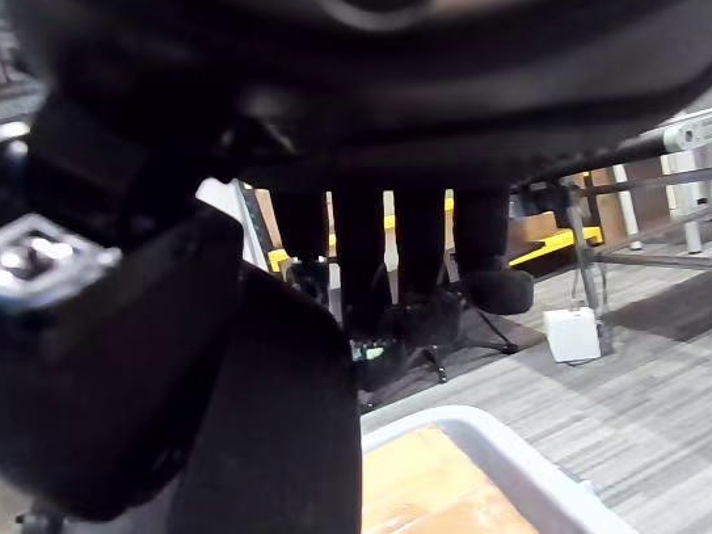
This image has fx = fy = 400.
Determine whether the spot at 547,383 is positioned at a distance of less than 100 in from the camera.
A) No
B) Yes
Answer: B
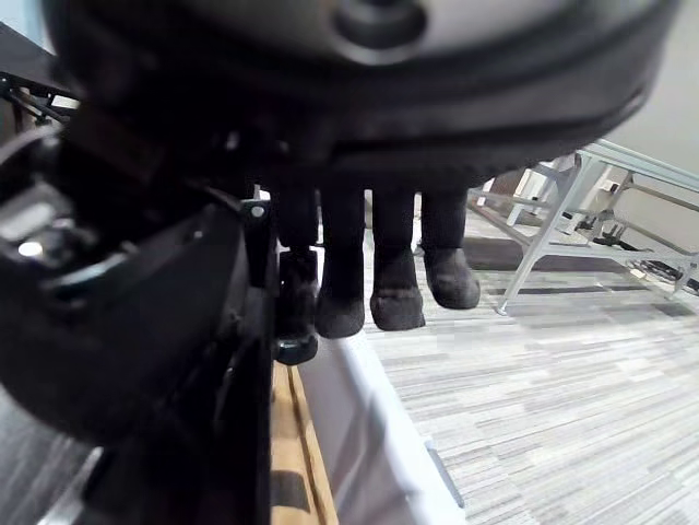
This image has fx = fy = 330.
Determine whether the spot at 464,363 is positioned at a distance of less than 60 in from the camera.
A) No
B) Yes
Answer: B
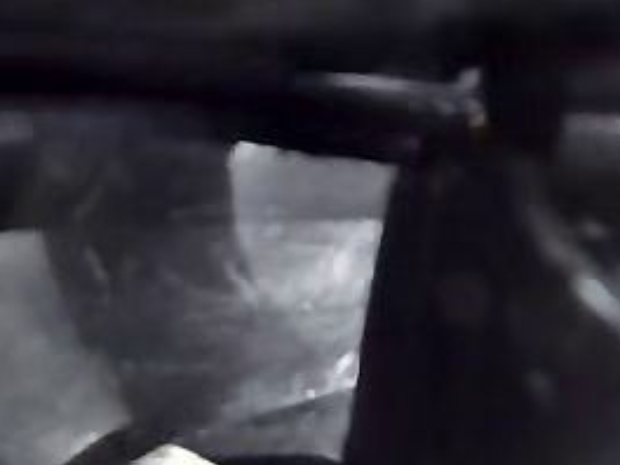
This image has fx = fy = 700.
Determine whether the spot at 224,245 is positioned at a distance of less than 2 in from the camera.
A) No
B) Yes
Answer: A
